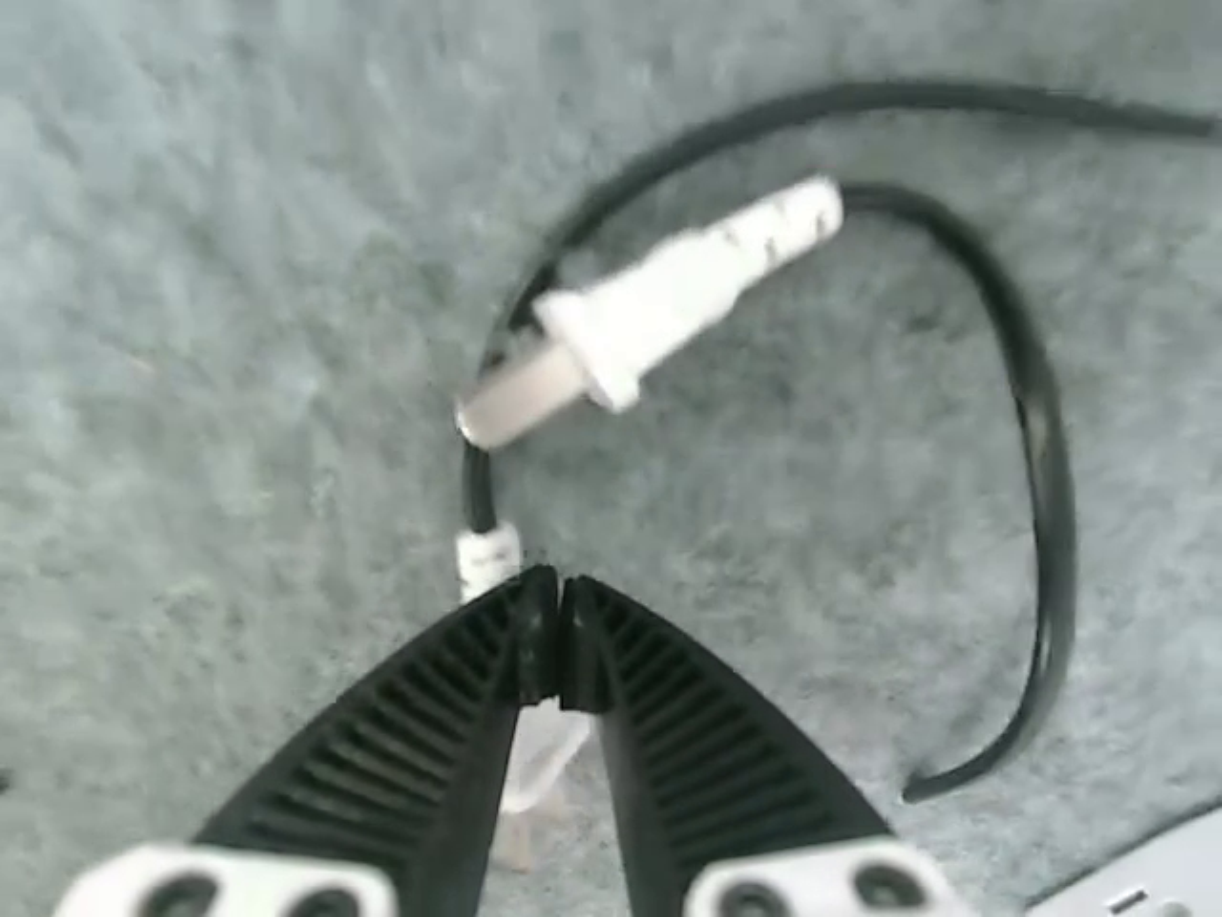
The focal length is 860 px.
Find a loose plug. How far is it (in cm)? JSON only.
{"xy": [669, 287], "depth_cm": 10.6}
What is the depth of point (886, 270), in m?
0.119
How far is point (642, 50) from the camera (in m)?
0.106
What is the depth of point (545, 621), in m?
0.119
